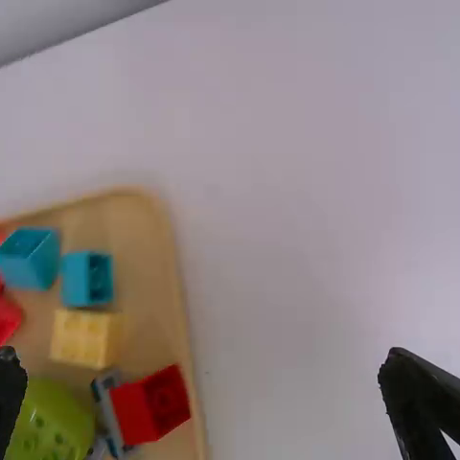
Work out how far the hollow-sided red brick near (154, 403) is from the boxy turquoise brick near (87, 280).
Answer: approx. 7.9 centimeters
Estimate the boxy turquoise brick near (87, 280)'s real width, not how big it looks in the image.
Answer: approx. 3.0 centimeters
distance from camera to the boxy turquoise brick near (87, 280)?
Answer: approx. 22.1 centimeters
